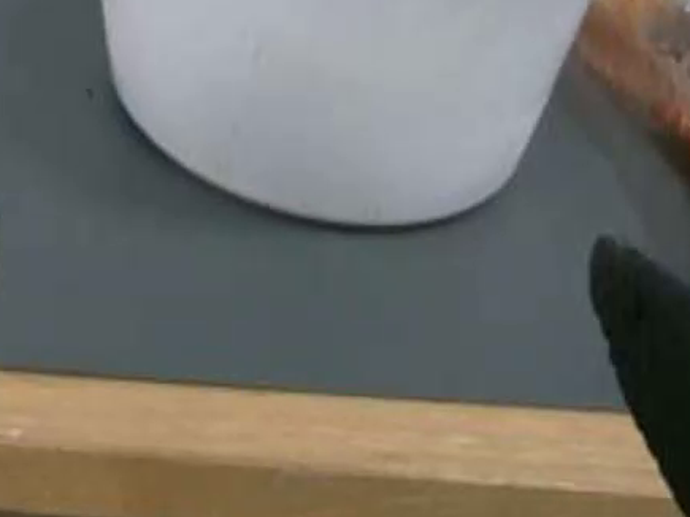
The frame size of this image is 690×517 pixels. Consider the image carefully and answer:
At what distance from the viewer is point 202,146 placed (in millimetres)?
280

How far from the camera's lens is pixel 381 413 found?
0.24 meters

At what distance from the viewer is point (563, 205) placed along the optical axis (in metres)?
0.34

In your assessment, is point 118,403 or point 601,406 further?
point 601,406

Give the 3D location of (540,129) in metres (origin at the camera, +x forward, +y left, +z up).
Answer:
(0.378, -0.090, 0.046)

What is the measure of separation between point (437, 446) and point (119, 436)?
0.09 meters

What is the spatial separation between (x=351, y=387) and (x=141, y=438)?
6.5 centimetres

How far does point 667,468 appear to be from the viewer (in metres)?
0.12

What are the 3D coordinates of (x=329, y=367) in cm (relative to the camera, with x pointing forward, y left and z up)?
(24.3, 0.6, -2.5)

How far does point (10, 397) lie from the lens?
207mm

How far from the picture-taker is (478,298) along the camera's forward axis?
0.28 meters

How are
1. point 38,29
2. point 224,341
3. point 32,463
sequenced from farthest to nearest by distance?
1. point 38,29
2. point 224,341
3. point 32,463

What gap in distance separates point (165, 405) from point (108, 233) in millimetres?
66

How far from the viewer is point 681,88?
1.213ft

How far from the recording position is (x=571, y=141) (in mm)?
374

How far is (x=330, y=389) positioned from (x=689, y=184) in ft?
0.69

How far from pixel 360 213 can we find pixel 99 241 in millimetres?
95

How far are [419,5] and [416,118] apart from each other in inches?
1.33

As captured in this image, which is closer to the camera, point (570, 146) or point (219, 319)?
point (219, 319)

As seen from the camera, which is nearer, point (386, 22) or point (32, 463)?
point (32, 463)

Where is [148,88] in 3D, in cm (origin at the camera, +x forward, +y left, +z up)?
(28.4, 7.5, 4.9)

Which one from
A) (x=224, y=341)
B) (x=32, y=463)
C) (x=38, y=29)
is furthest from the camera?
(x=38, y=29)

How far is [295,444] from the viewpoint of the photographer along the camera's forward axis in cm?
22.0
